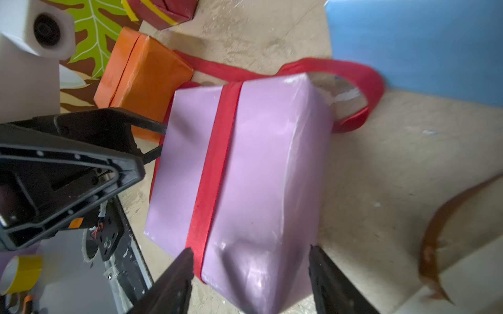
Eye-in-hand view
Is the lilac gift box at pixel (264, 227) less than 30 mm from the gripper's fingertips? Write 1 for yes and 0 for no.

1

